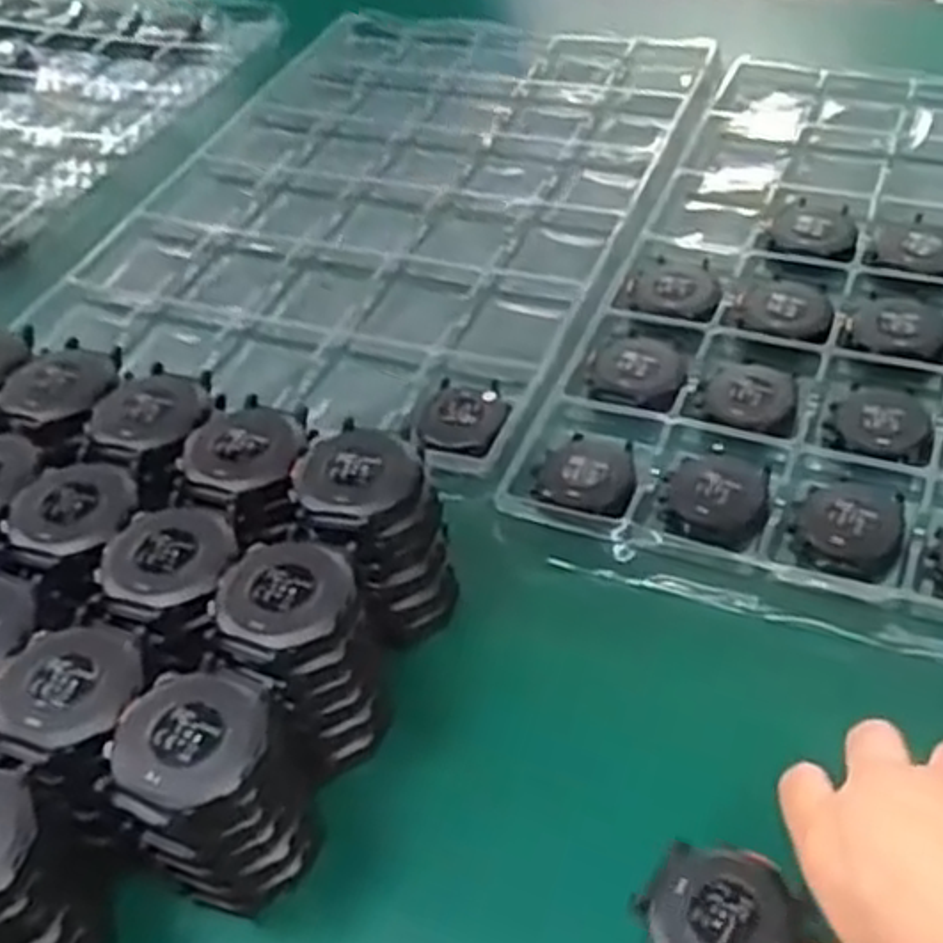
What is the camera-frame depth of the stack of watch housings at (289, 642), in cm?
40.9
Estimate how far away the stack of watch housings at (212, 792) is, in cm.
37.1
